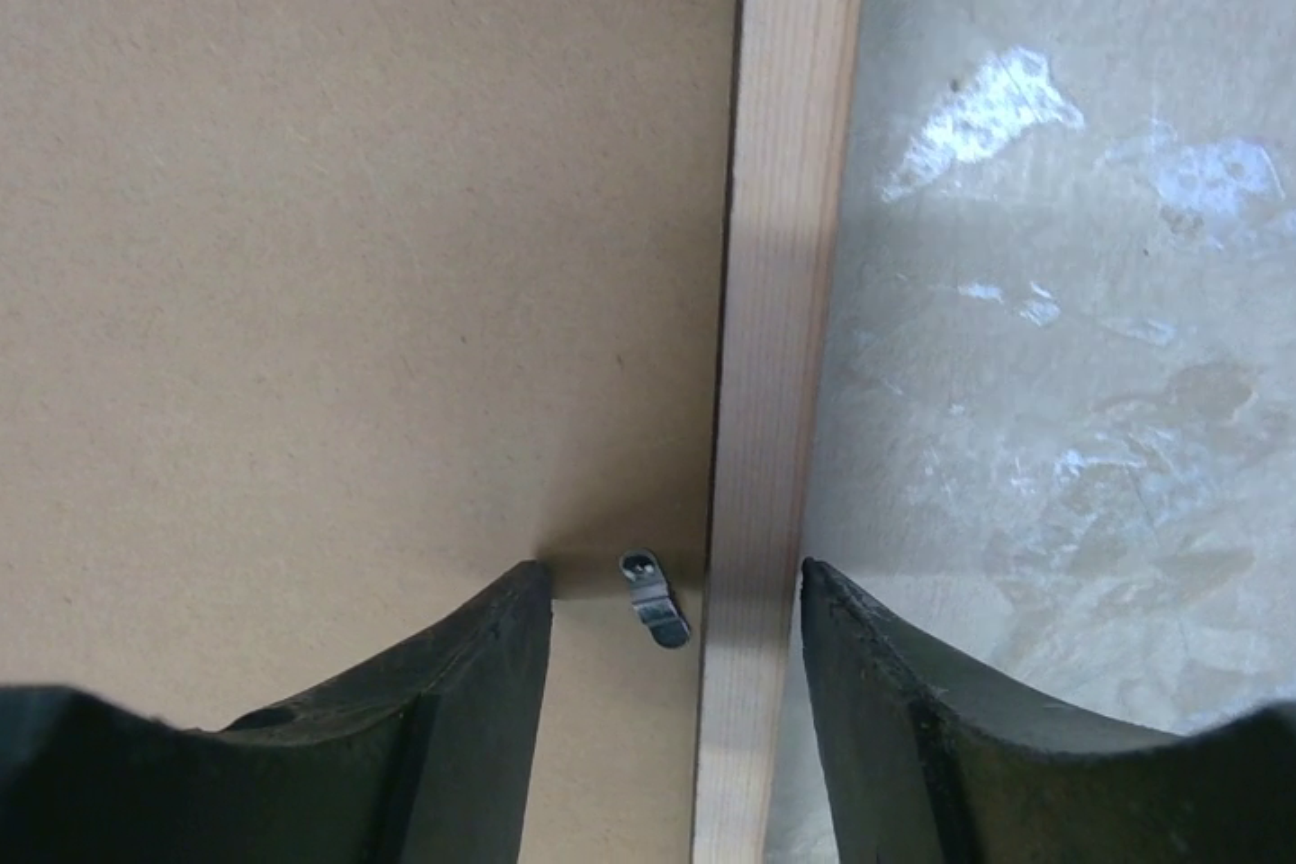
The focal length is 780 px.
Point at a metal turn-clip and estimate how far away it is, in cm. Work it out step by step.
Position in the image: (652, 600)
Opposite edges: (633, 550), (674, 648)
Span in the image = √((674 - 633)² + (648 - 550)²) = 106 px
True span ≈ 2.2 cm
Depth = focal length · true span / span in the image = 780 · 2.2 / 106 = 16.2 cm
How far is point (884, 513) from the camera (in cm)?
14.8
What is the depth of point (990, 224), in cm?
12.5
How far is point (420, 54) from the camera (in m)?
0.120
